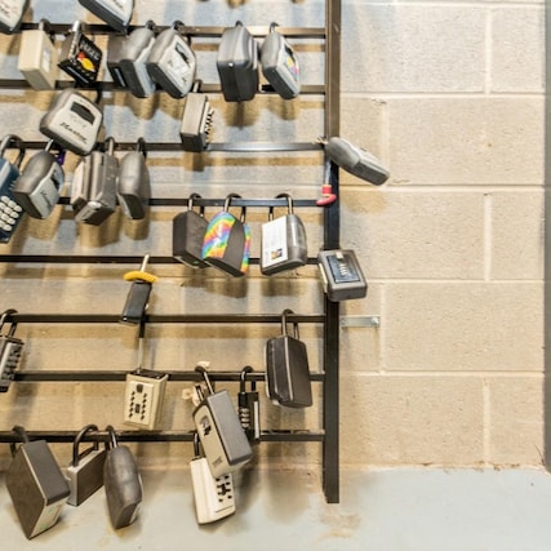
Give me the depth of the metal rack bar located at x=152, y=201. [inches]
33.1

What is the Euclidean distance between the black metal rail located at x=110, y=31 and the lockbox hanging on bar located at x=220, y=430 (inches)?
28.5

width of the lockbox hanging on bar located at x=220, y=430 (inches)?
2.6

The lockbox hanging on bar located at x=220, y=430 length (inches)?
6.7

Tell me how far into the scene the lockbox hanging on bar located at x=220, y=430 sits, measured from the camera. [inches]
27.3

